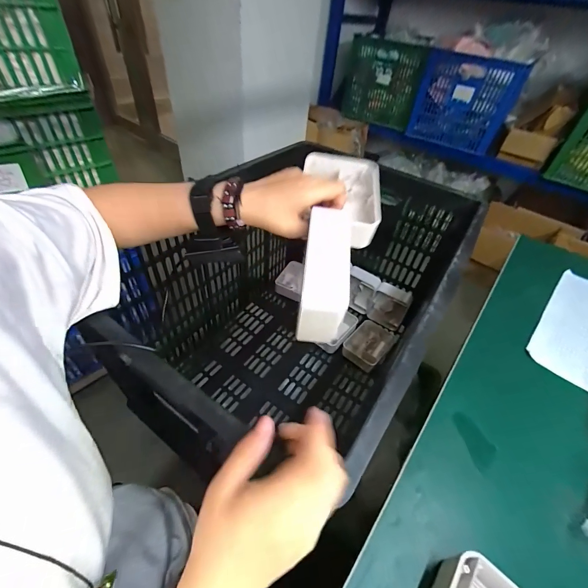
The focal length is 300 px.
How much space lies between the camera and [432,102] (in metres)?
1.587

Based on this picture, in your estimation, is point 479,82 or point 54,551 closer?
point 54,551

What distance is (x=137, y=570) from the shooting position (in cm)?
32.0

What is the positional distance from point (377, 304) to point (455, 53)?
1.481 metres

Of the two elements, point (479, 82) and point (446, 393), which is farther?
point (479, 82)

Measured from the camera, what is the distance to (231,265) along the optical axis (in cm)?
72.8

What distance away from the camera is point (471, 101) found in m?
1.490

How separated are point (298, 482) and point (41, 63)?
802mm

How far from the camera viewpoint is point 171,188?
32.3 centimetres

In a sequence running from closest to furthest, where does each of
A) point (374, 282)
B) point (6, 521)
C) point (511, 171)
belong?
point (6, 521) → point (374, 282) → point (511, 171)

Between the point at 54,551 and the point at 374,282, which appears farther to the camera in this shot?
the point at 374,282

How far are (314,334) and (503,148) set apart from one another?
1.851 m

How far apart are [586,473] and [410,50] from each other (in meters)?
1.937

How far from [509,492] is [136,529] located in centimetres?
42.2

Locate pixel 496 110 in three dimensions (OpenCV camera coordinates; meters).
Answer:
(1.001, -0.905, 1.473)

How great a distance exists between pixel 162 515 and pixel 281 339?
48.6cm

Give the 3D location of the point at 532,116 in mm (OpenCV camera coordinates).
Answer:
(1141, -851, 1430)

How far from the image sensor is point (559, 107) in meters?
1.350

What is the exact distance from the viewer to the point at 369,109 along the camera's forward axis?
184.5cm

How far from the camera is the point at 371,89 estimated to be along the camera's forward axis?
5.781ft

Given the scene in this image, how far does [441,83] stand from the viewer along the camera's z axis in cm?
152.5

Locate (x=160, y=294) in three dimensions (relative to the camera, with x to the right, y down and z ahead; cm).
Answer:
(-26.4, 0.0, 58.9)

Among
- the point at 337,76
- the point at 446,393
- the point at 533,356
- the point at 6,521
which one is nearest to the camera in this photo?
the point at 6,521
